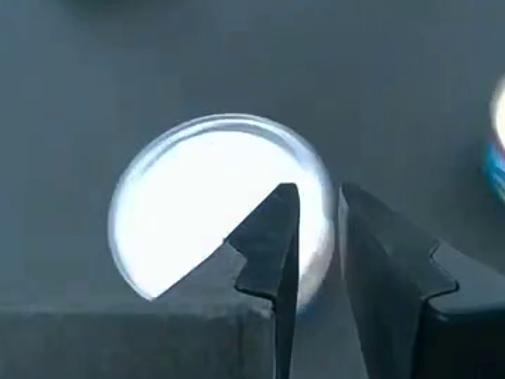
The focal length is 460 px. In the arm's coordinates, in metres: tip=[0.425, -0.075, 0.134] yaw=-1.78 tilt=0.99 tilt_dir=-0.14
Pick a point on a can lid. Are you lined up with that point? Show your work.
Can lid: at (202, 176)
Going straight down, the gripper lands at: (323, 339)
Error right in the picture ~ -0.046 m
Error up in the picture ~ 0.048 m
Picture right, in the arm's axes = (cos(yaw), sin(yaw)) = (cos(-1.78), sin(-1.78)) = (-0.208, -0.978)
Picture up, in the arm's axes = (-sin(yaw), cos(yaw)) = (0.978, -0.208)
Move = error right * picture right + error up * picture up = -0.046 * (-0.208, -0.978) + 0.048 * (0.978, -0.208) = (0.057, 0.035) m
Goal = tip + move = (0.425, -0.075) + (0.057, 0.035) = (0.482, -0.040) m
Distance to move = sqrt(0.057**2 + 0.035**2) = 0.067 m
Lined up (within 0.02 m)? 0.067 >= 0.02, so no
